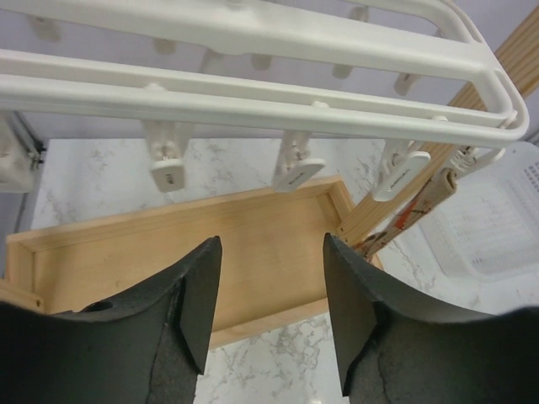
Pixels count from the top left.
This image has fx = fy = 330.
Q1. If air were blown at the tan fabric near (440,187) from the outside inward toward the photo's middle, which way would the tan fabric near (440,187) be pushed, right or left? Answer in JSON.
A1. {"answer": "left"}

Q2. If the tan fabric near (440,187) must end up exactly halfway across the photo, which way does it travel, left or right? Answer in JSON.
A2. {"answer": "left"}

